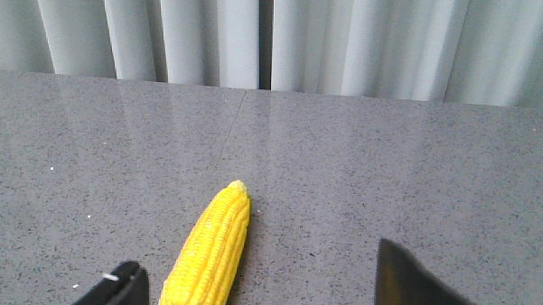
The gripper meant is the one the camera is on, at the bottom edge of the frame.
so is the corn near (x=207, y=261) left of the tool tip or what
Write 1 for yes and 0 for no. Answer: 1
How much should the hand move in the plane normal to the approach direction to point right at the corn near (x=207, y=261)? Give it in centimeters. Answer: left: 4.3 cm; down: 12.1 cm
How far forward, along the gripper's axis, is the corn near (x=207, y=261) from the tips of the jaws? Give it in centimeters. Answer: 20.5 cm
